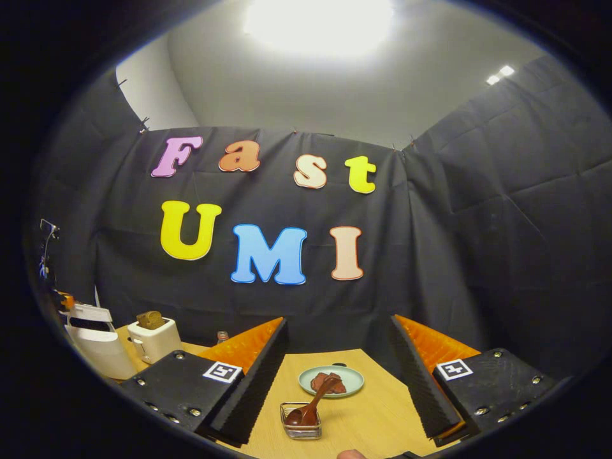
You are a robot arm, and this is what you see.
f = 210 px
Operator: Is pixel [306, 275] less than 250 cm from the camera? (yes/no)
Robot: Yes.
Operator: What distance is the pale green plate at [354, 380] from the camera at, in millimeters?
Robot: 466 mm.
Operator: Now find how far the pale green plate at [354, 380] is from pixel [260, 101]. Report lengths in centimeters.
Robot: 324.1 cm.
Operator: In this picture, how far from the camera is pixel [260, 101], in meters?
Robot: 2.281 m.
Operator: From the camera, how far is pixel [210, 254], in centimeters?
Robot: 94.9 cm.
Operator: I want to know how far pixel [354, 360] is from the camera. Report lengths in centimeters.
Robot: 63.6 cm.
